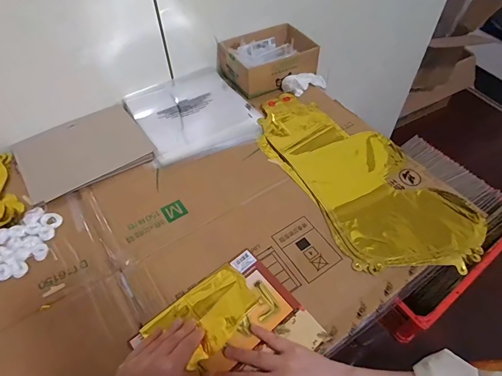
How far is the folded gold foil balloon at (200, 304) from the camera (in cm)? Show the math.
Opposite edges: (142, 337), (232, 267)
Physical size ~ 14.3 cm
Size in pixels = sqrt((232 - 142)**2 + (337 - 267)**2) = 114 px
Focal length ~ 340 px
Depth = focal length * physical size / size in pixels = 340 * 14.3 / 114 = 42.6 cm
